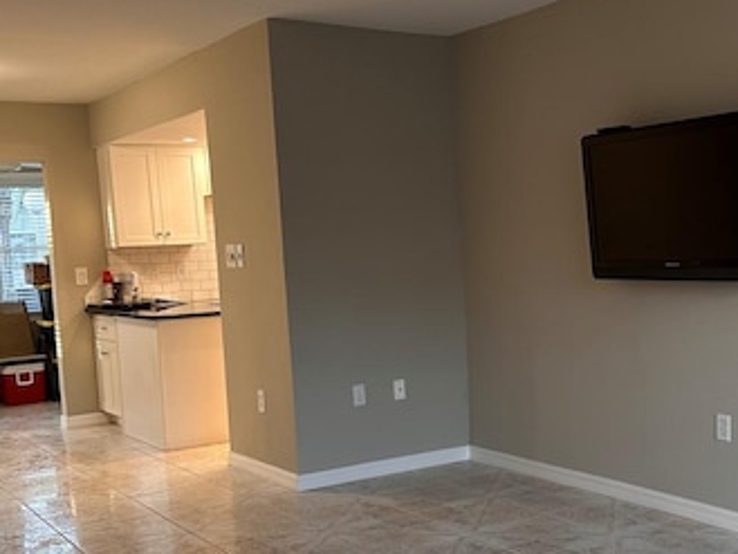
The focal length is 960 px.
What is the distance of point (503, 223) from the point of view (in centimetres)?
513

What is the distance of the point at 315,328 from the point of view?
16.6 feet

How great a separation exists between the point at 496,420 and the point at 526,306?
707 millimetres

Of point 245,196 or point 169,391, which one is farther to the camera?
point 169,391

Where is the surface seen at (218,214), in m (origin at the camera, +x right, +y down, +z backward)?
(-0.84, -0.35, -5.63)

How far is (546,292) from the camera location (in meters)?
4.85

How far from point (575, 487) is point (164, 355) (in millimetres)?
2846

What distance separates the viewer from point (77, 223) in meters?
7.42

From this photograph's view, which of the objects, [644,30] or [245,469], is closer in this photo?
[644,30]

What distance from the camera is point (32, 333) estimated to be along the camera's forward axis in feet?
30.4

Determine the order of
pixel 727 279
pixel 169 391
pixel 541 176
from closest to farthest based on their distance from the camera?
1. pixel 727 279
2. pixel 541 176
3. pixel 169 391

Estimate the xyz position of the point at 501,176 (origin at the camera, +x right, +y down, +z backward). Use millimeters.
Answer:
(710, -537, -5122)

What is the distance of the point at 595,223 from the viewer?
4271mm

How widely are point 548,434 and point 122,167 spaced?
3.86 meters

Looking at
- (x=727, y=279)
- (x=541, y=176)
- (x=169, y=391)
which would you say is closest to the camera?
(x=727, y=279)

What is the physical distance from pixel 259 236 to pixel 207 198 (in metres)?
2.43

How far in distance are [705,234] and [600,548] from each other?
1333 mm

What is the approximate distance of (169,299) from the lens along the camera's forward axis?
7530 mm

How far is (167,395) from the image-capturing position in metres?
6.27

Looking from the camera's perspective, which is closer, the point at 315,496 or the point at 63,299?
the point at 315,496

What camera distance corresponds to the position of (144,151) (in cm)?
724

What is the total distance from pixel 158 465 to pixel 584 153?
3245mm

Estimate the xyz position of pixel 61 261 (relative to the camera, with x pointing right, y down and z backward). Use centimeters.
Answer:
(-223, -10, -739)
